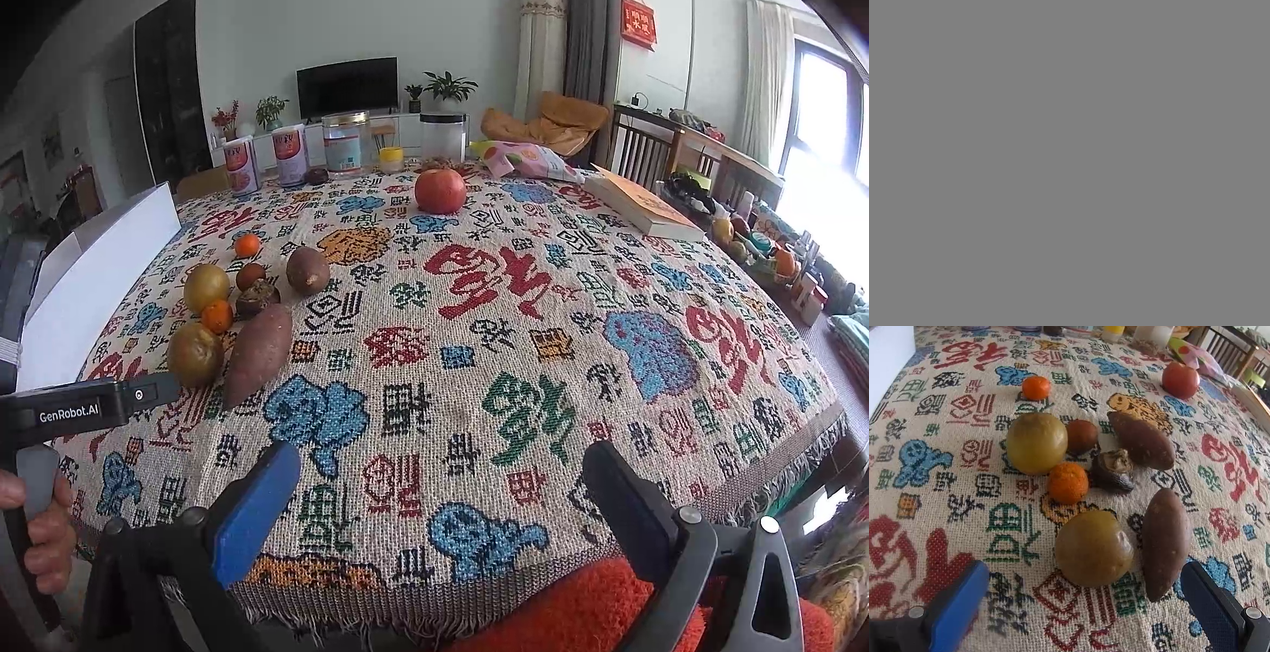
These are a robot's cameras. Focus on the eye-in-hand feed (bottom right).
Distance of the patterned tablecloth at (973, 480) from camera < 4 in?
nope
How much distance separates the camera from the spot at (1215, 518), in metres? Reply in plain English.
Relative to the camera, the spot at (1215, 518) sits at a depth of 0.210 m.
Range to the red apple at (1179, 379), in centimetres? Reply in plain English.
The camera sees the red apple at (1179, 379) at a depth of 32.5 cm.
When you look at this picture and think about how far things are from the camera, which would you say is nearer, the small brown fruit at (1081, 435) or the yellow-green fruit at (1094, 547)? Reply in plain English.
Between the small brown fruit at (1081, 435) and the yellow-green fruit at (1094, 547), the lens is nearest to the yellow-green fruit.
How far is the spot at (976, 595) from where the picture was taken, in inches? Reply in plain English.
In camera coordinates, the spot at (976, 595) has a depth of 3.7 in.
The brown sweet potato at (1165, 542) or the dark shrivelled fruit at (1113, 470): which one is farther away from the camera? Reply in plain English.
Comparing the dark shrivelled fruit at (1113, 470) and the brown sweet potato at (1165, 542), the more distant object is the dark shrivelled fruit.
